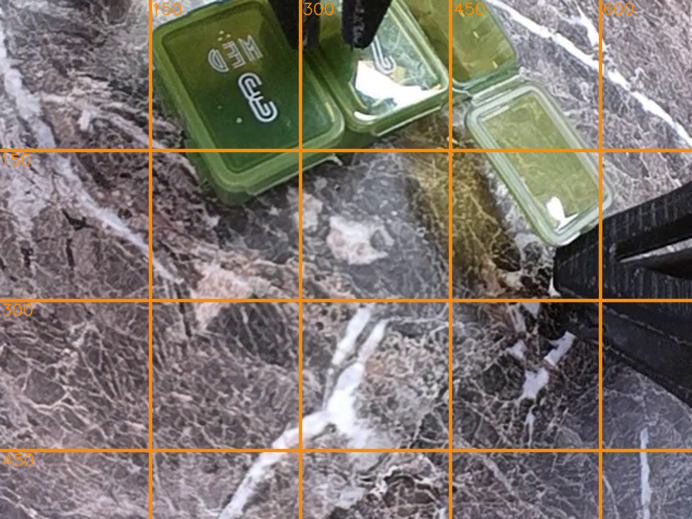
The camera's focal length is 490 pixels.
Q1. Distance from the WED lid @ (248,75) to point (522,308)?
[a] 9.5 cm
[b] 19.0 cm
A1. a

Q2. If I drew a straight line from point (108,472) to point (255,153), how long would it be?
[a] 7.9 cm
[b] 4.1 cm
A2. a

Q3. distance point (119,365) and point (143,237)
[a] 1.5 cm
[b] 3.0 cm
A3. b

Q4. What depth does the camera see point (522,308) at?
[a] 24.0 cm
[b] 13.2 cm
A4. b

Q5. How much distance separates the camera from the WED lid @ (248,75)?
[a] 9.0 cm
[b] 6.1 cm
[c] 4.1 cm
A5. a

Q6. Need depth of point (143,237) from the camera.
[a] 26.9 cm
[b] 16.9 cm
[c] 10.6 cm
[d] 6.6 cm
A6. c

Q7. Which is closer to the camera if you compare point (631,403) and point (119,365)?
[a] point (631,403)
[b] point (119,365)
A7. b

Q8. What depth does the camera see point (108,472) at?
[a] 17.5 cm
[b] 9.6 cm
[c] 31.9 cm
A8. b

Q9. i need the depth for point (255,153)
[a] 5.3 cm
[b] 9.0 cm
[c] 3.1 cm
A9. b

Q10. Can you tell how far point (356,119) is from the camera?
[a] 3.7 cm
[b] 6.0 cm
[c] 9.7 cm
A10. c

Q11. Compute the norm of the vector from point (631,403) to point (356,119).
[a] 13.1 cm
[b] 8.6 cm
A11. a

